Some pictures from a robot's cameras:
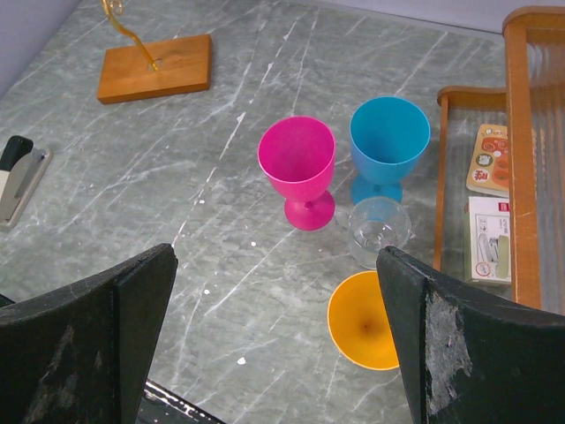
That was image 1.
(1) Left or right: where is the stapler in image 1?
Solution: Left.
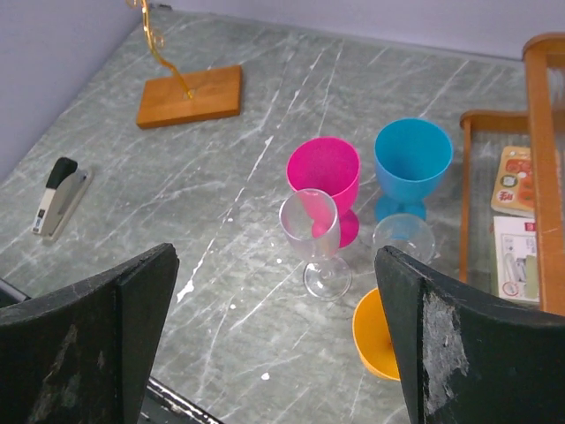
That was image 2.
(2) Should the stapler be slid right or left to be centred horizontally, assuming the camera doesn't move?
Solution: Right.
